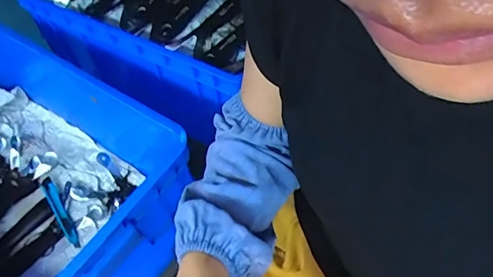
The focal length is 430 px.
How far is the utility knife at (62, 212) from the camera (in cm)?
68.4
